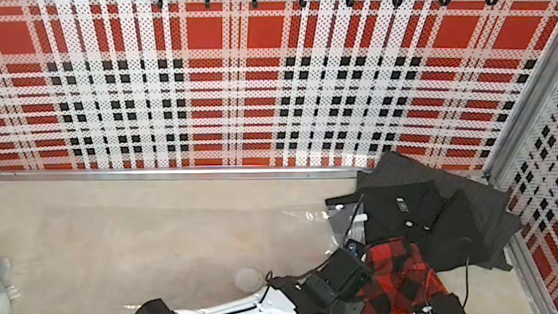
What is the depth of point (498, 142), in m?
1.214
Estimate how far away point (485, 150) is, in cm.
123.6
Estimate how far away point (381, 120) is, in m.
1.201
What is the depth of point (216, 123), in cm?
120.3
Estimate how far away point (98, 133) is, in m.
1.212
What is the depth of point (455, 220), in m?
1.114
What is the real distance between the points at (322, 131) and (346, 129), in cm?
5.3
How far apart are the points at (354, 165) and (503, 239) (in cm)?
36.4
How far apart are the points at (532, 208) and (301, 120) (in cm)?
52.7
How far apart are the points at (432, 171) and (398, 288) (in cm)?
36.5
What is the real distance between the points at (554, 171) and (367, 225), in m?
0.394
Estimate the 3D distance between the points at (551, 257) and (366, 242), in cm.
38.4
